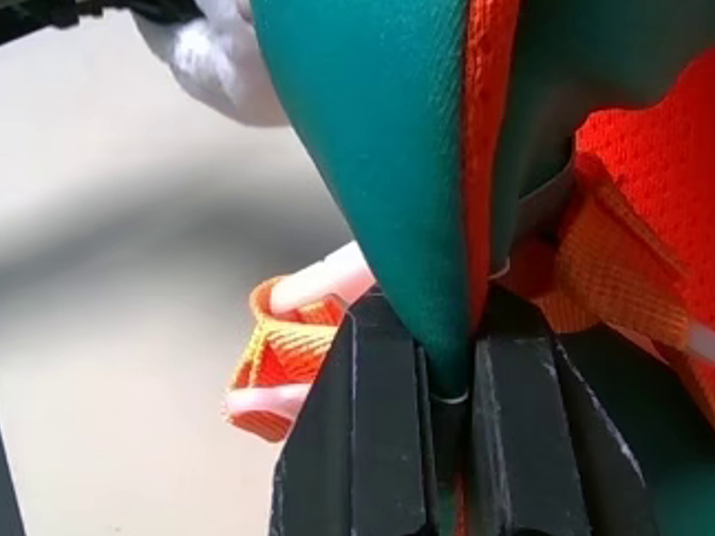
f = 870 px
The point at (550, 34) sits 92 mm from the camera.
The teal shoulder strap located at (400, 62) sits 90 mm from the camera.
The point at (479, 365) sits 100 mm from the camera.
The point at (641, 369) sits 133 mm from the camera.
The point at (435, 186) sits 94 mm from the camera.
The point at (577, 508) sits 79 mm from the camera.
